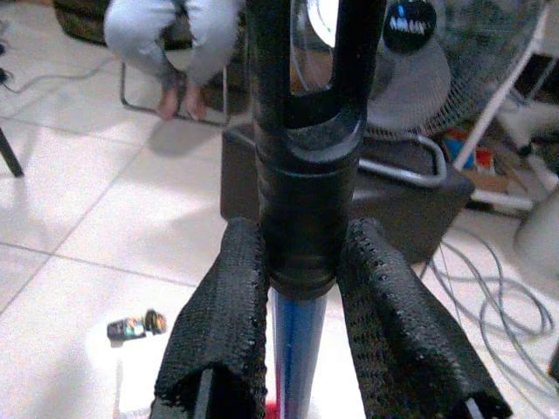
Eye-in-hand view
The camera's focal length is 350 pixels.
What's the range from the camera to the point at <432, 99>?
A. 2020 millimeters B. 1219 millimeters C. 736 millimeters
C

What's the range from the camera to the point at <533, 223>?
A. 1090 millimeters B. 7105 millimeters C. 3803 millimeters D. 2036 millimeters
A

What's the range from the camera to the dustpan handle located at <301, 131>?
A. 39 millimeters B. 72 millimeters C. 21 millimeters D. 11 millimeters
B

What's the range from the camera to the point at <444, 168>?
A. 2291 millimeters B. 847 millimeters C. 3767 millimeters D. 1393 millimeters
B

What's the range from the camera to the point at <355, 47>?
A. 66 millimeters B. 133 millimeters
A

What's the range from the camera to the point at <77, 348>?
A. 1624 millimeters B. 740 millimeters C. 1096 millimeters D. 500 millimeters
B

